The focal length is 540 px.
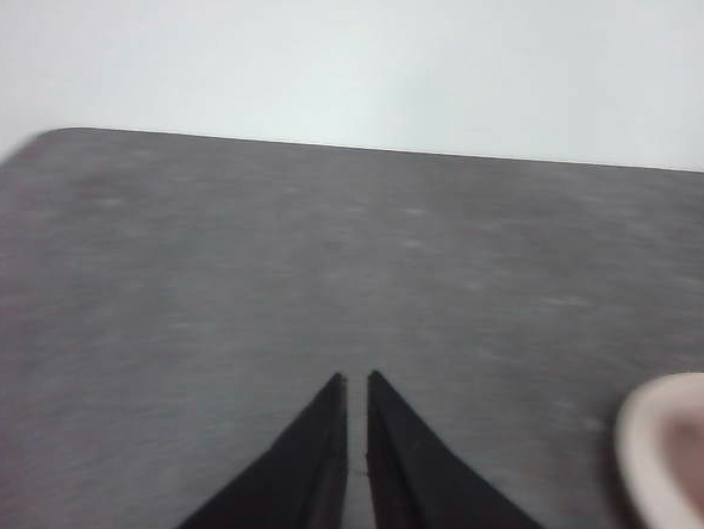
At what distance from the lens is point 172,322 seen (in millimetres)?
390

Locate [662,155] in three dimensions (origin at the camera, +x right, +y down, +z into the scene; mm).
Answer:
(461, -162, 799)

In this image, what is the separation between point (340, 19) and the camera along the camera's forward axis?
26.15 inches

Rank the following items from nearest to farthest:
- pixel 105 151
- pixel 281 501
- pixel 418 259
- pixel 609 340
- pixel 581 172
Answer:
pixel 281 501 → pixel 609 340 → pixel 418 259 → pixel 105 151 → pixel 581 172

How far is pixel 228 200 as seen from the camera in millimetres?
573

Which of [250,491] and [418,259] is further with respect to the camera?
[418,259]

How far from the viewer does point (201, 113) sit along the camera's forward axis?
0.709 meters

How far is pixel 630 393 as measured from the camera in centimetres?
37.0

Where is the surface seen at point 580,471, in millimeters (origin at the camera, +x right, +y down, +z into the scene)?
(130, 117, 309)

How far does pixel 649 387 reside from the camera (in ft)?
1.158

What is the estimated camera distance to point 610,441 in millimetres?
331

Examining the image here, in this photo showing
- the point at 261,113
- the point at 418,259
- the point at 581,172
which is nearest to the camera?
the point at 418,259

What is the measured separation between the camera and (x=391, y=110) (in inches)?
28.70

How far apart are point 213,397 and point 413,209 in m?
0.342

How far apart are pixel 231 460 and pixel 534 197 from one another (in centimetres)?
50.7

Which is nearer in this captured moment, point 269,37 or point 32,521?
point 32,521

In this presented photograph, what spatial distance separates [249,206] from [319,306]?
190 mm

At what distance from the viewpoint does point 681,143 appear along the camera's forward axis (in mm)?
791

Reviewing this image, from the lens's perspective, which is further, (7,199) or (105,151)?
(105,151)

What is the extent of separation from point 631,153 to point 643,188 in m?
0.091

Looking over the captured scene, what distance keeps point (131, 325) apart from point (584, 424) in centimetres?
30.9

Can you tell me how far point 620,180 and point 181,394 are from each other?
0.662 m

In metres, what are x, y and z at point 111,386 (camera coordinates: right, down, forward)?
(-0.146, 0.074, 0.332)
